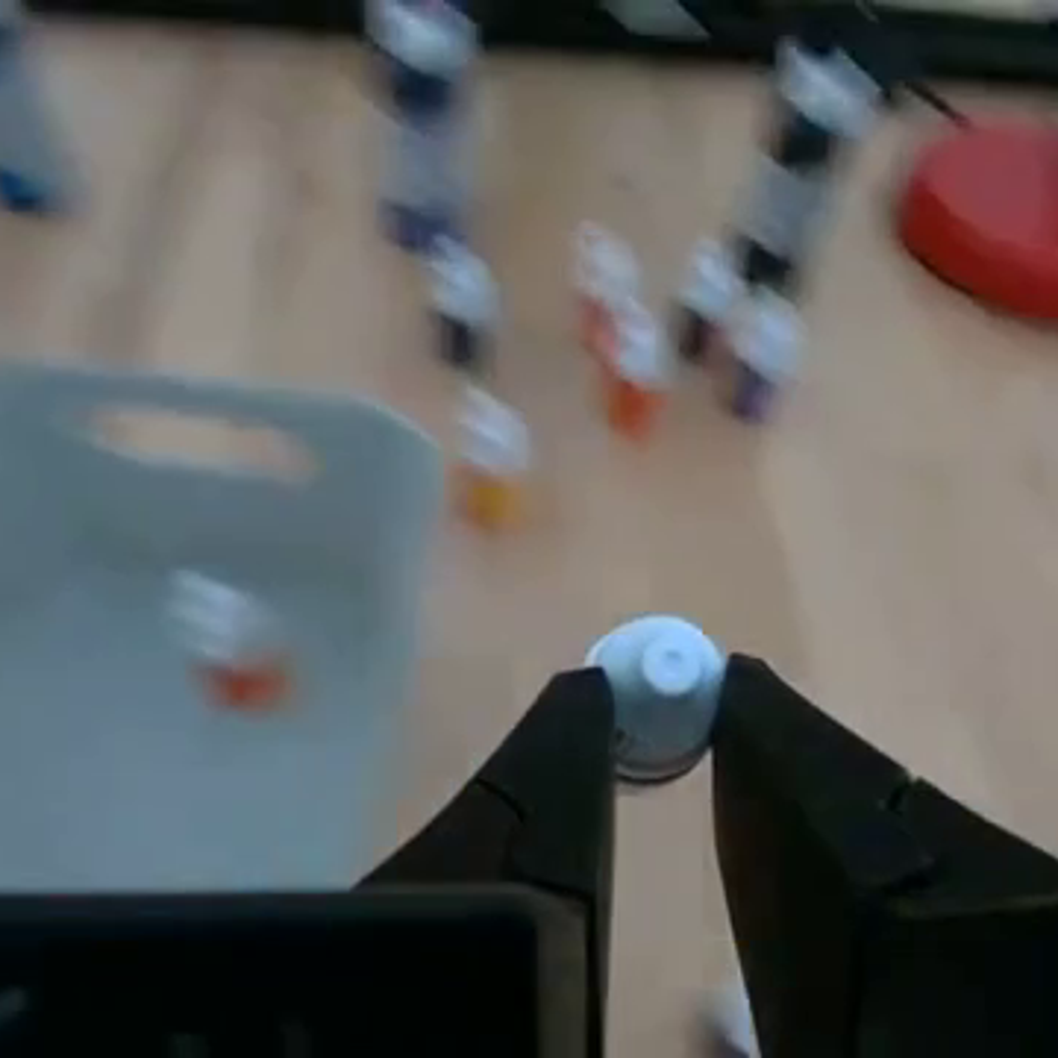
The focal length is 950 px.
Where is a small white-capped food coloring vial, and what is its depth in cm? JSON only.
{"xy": [653, 692], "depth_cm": 9.6}
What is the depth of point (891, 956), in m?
0.058
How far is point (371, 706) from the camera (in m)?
0.275
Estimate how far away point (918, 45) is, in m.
0.563
